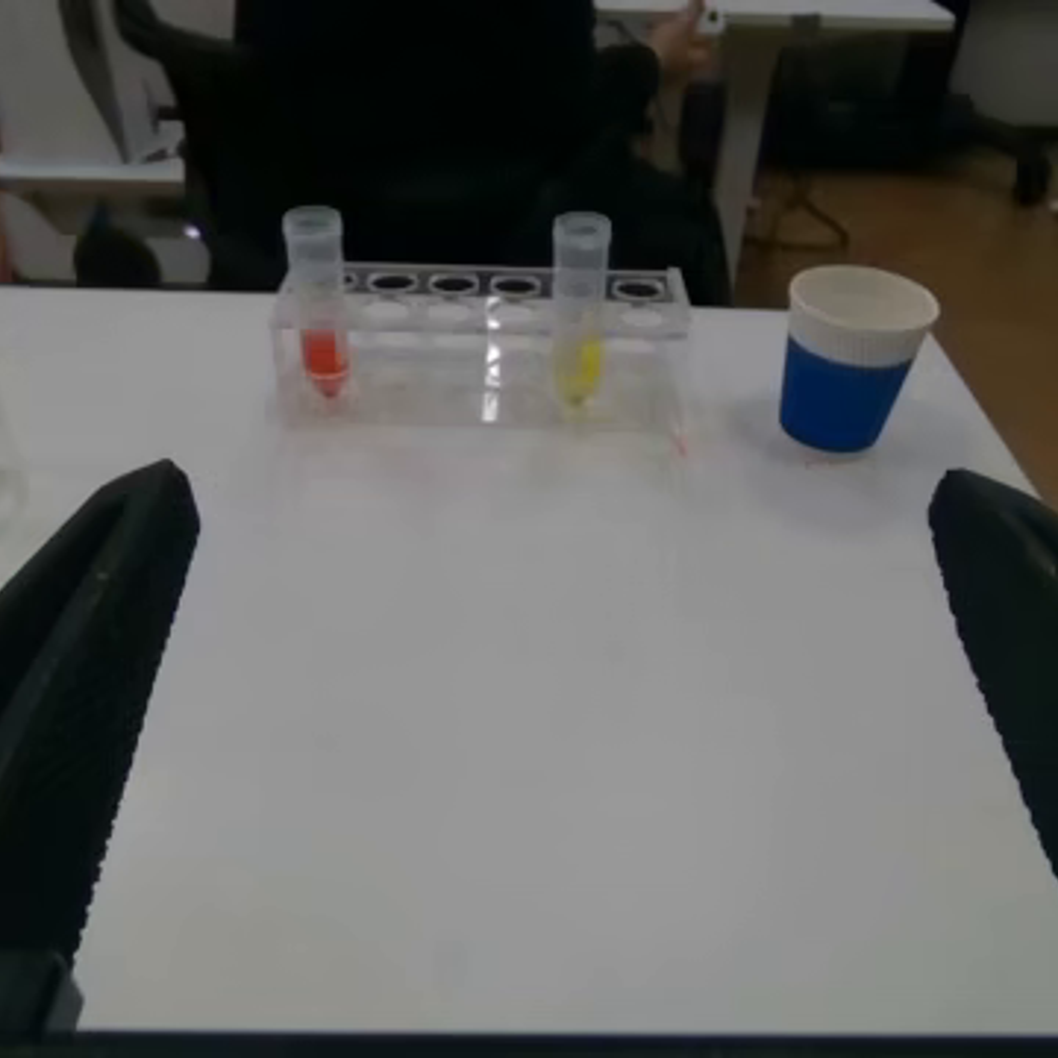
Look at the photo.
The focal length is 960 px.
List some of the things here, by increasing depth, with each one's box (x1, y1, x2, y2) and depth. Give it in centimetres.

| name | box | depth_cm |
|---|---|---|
| blue and white cup | [779, 267, 940, 456] | 49.3 |
| test tube | [282, 206, 350, 400] | 50.7 |
| test tube | [553, 212, 611, 409] | 51.1 |
| clear plastic tube rack | [273, 264, 691, 441] | 57.5 |
| black office chair | [115, 0, 729, 306] | 97.5 |
| white desk | [597, 0, 955, 276] | 163.7 |

